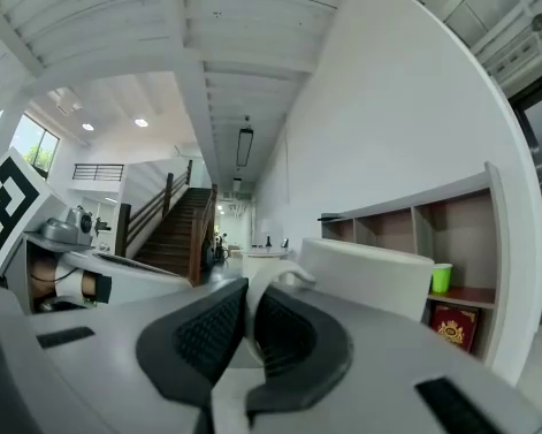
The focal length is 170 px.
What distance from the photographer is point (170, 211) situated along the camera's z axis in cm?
430.4

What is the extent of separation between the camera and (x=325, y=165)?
1.303 m

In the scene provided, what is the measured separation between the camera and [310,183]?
5.134 feet

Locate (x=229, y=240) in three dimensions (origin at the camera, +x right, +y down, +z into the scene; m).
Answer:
(-1.176, 0.672, 4.895)

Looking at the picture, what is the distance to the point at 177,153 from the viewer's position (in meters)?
4.644

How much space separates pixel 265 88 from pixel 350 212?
1.812m

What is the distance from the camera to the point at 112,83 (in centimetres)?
211.2

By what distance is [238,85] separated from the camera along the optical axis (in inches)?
67.87

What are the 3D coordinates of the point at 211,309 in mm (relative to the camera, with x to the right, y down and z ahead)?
(-27, 43, 74)

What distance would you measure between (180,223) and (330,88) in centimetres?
411.3

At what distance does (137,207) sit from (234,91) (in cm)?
295.1

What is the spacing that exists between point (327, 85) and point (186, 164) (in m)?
5.426

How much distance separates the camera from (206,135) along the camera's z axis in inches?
101.52

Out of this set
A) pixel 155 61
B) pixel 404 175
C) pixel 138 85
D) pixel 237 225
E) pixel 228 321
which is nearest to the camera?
pixel 228 321

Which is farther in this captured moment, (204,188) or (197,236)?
(204,188)

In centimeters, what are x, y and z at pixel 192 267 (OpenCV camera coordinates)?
(-139.6, 94.4, 294.3)

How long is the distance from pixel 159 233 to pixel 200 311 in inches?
173.68

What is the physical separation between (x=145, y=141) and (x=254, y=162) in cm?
358.6

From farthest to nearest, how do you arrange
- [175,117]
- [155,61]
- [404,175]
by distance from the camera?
[175,117], [155,61], [404,175]

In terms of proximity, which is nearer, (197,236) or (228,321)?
(228,321)

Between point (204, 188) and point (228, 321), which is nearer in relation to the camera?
point (228, 321)

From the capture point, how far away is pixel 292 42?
1.131 metres

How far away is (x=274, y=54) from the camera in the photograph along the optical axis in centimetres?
121.6
